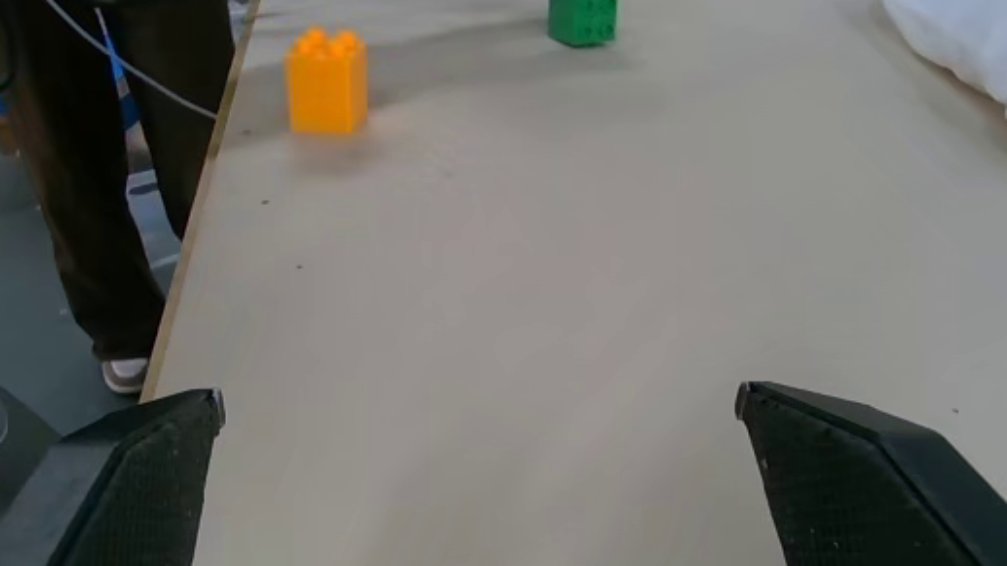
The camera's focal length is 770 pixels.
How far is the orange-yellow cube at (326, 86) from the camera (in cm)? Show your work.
Actual size: about 4.7 cm
Opposite edges: (326, 34), (326, 133)
Size in pixels = 133 - 34 = 99 px
Distance from the camera = focal length * actual size / size in pixels = 770 * 4.7 / 99 = 36.6 cm
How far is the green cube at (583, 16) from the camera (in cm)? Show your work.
Actual size: about 4.2 cm
Opposite edges: (551, 16), (617, 16)
Size in pixels = 617 - 551 = 66 px
Distance from the camera = focal length * actual size / size in pixels = 770 * 4.2 / 66 = 49.0 cm
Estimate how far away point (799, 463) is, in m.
0.09
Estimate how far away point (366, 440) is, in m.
0.21
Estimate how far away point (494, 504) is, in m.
0.20
